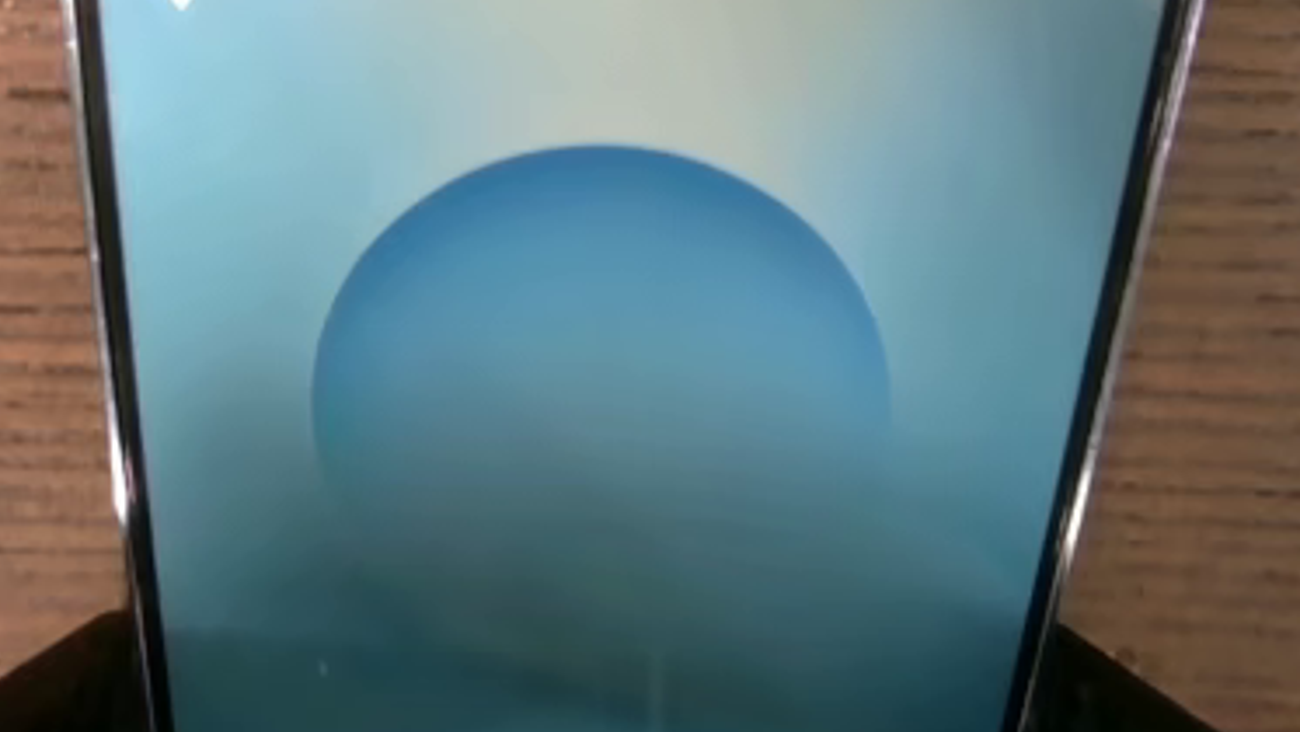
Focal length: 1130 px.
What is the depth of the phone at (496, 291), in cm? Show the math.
Physical span ≈ 6.9 cm
Edge pixels: (99, 291), (1123, 291)
Apparent span = 1123 - 99 = 1024 px
Depth = focal length * physical span / apparent span = 1130 * 6.9 / 1024 = 7.6 cm
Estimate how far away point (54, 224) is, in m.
0.085
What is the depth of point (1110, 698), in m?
0.078
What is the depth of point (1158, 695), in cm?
7.6
